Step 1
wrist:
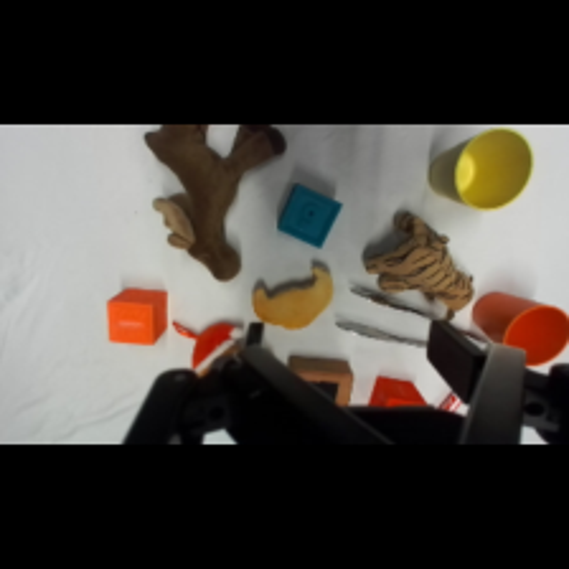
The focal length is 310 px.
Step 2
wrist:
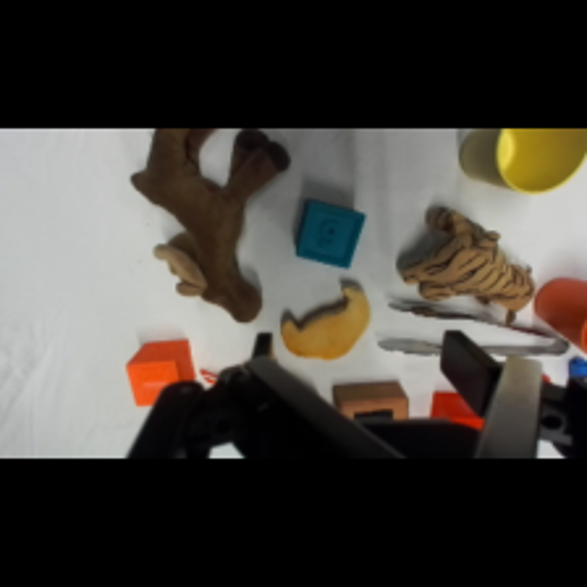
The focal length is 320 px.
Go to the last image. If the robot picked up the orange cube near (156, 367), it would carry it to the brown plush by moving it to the right in the frame.
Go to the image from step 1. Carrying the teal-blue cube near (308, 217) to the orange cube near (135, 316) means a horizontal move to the left in the frame.
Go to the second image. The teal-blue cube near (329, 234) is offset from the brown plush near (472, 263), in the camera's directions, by 14cm left, 3cm up and 1cm forward.
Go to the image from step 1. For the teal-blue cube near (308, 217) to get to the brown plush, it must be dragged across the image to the left.
